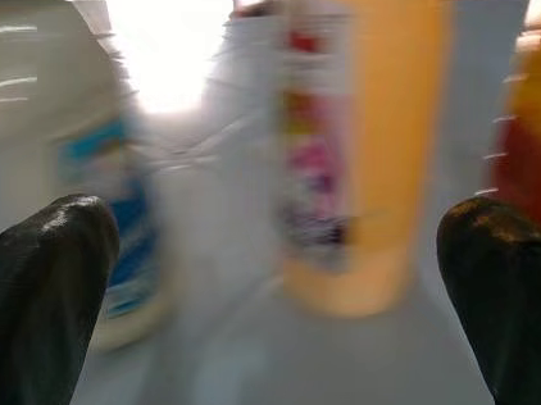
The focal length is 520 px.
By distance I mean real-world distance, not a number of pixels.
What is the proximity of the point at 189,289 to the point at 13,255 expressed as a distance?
15.7 centimetres

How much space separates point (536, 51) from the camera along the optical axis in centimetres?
18.0

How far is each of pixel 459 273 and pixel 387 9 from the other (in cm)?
8.3

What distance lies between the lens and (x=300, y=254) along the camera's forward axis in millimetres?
188

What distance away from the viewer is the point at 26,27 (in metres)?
0.14

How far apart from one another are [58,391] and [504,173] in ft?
0.59

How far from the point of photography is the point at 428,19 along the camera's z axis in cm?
15.1

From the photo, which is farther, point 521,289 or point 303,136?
point 303,136

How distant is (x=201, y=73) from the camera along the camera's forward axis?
0.48 m

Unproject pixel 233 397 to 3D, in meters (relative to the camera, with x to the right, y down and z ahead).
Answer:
(-0.013, 0.066, 0.178)

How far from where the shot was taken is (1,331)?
59 mm

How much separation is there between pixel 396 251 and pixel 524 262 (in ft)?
0.39

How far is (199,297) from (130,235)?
52mm

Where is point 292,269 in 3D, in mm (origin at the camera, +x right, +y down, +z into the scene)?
(8, 25, 195)

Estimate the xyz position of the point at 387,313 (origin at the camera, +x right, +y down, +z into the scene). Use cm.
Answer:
(4.5, 4.4, 20.8)

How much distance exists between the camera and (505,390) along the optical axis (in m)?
0.08

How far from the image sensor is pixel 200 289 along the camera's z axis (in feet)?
0.73

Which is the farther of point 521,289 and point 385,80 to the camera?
point 385,80

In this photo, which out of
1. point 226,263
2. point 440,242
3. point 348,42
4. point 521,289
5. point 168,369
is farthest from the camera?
point 226,263

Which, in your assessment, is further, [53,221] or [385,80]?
[385,80]

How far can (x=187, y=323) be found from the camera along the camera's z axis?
0.21m

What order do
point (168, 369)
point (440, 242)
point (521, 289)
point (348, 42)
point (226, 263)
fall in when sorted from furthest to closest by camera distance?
point (226, 263) > point (168, 369) > point (348, 42) > point (440, 242) > point (521, 289)

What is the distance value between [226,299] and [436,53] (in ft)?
0.41
